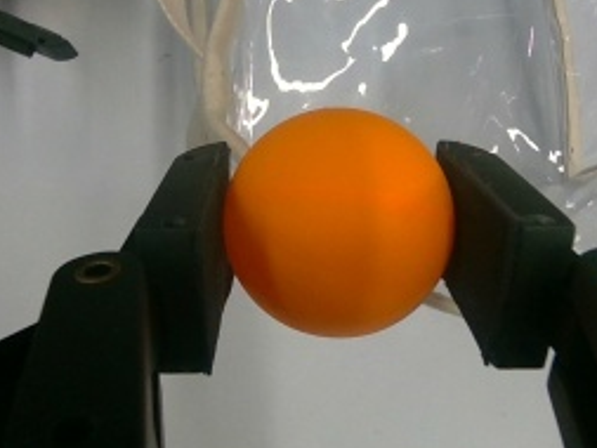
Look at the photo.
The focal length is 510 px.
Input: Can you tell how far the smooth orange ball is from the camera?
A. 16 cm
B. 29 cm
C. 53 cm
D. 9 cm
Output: D. 9 cm
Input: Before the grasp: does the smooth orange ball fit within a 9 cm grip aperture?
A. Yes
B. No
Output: A. Yes
